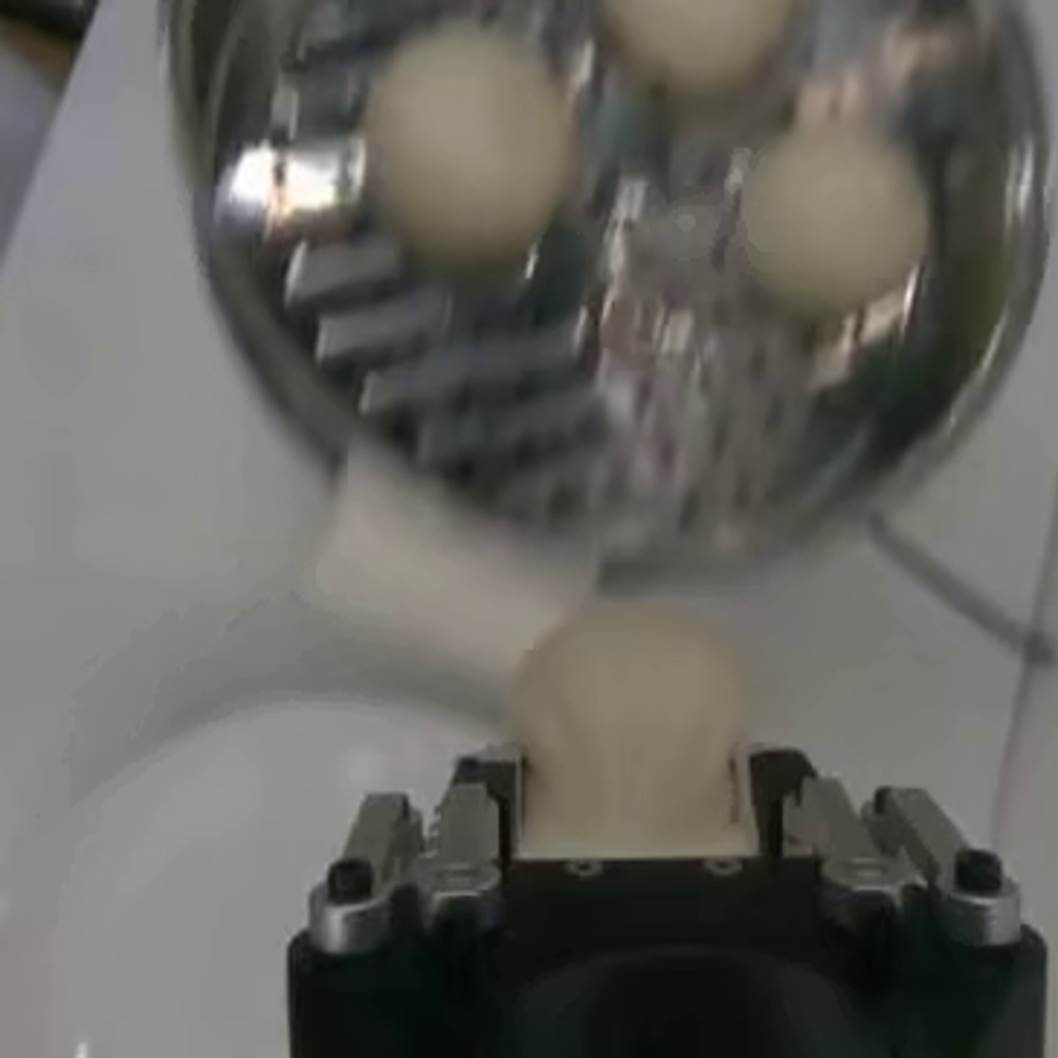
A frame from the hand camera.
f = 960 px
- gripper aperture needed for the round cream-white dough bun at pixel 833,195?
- 6.8 centimeters
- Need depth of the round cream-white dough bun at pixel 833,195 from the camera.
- 33.7 centimeters
